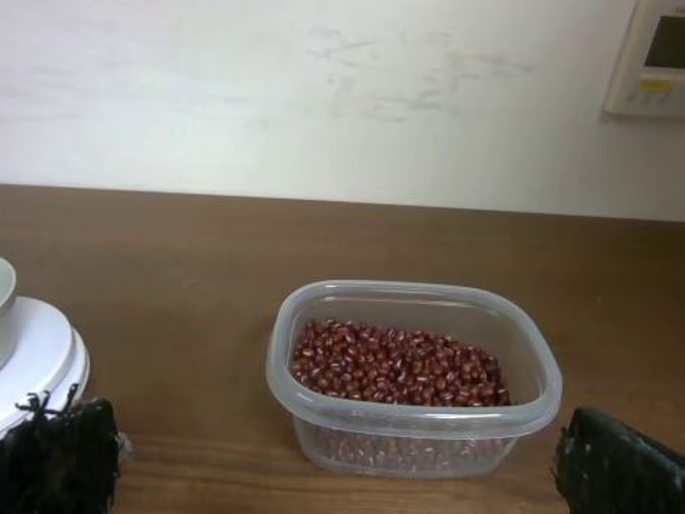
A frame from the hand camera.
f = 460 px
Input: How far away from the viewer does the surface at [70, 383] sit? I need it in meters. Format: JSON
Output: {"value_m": 0.290}
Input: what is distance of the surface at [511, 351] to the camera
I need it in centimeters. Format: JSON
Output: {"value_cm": 29.6}
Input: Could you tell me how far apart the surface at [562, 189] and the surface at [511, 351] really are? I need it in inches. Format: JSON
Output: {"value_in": 15.9}
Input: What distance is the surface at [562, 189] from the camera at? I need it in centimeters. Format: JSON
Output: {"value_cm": 61.9}
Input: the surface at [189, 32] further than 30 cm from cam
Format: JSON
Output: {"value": true}
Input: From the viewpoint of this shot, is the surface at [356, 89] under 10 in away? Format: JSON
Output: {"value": false}
